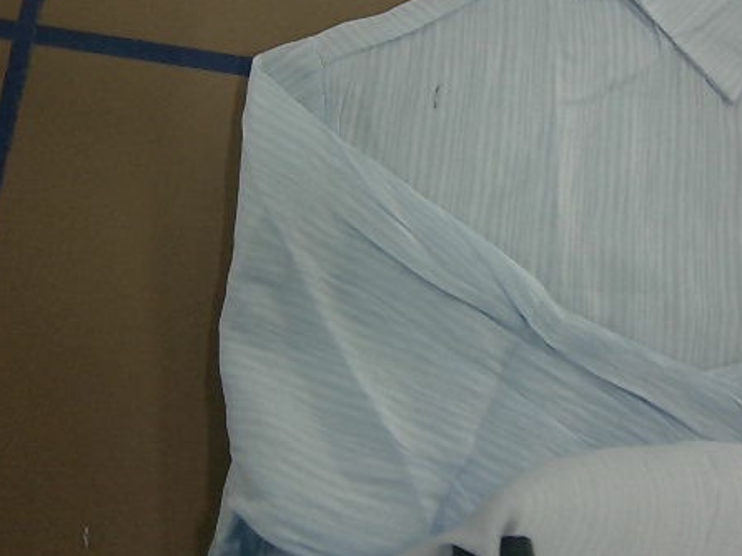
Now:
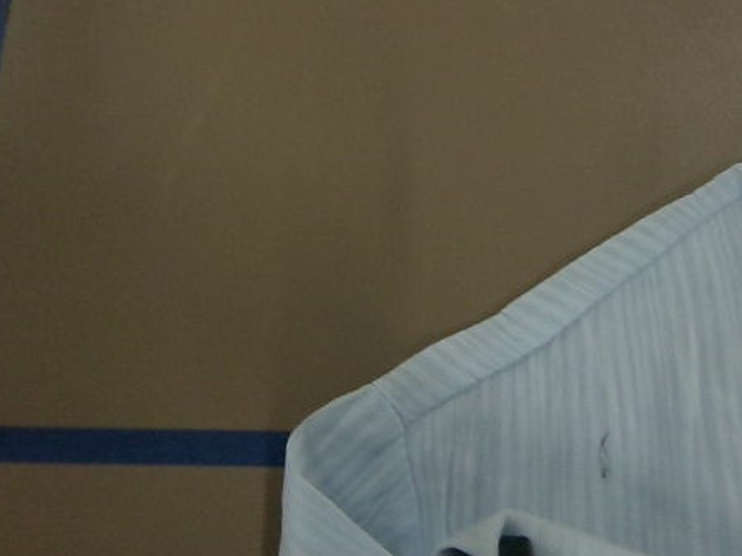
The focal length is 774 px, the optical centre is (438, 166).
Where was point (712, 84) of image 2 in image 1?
out of view
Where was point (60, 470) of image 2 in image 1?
[115, 60]
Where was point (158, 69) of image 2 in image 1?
out of view
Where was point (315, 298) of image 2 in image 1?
out of view
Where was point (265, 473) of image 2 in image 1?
[237, 78]
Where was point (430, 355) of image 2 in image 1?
[343, 28]
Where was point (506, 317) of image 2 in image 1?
[392, 14]
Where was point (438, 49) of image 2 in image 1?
out of view
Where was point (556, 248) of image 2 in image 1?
out of view
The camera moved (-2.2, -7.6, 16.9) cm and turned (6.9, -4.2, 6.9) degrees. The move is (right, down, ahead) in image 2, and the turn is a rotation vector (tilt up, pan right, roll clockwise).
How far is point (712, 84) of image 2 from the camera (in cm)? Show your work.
In image 1: out of view, so can't triangulate
Estimated depth ~ 27.1 cm
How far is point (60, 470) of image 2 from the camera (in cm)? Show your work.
In image 1: (115, 60)
Lens distortion: small
With the camera's turn undone = (115, 60) rotated by (-6.9, 4.2, -6.9) degrees = (177, 190)
Parallax in y = 190 - 470 = -280 px
Pixels from centre = 190 - 166 = 24 px
Depth = (focal length * move down - pixels from centre * move ahead) / parallax = (774 * (-7.6) - 24 * 16.9) / (-280) = (-5882.4 - 405.6) / (-280) = -6288 / (-280) = 22.5 cm
